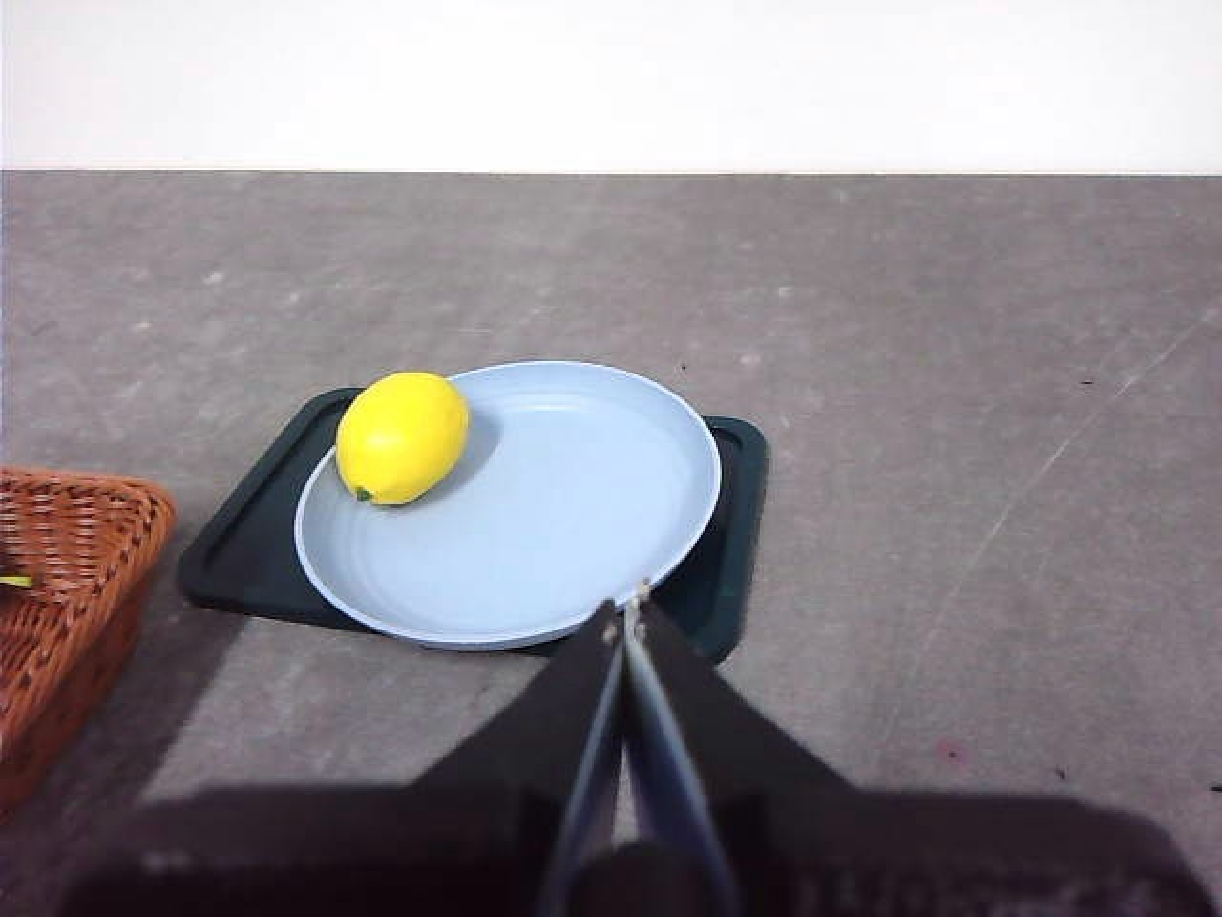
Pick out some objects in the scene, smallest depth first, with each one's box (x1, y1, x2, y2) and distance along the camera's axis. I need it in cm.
1. brown wicker basket: [0, 468, 174, 821], 38.8 cm
2. yellow lemon: [336, 373, 470, 504], 40.4 cm
3. black tray: [178, 388, 766, 661], 41.6 cm
4. light blue plate: [294, 361, 720, 650], 43.3 cm

